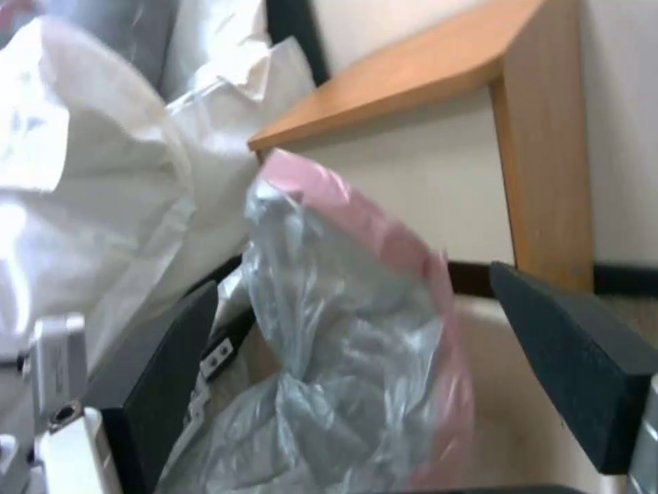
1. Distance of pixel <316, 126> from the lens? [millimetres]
Its depth is about 412 mm.
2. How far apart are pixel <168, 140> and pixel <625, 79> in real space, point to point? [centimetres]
They're about 63.1 cm apart.
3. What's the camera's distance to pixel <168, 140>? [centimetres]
42.2 cm or so.
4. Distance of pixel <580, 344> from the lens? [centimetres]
It's about 8.0 cm away.
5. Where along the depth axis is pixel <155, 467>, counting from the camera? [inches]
Roughly 3.2 in from the viewpoint.
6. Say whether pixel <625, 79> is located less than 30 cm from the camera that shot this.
no
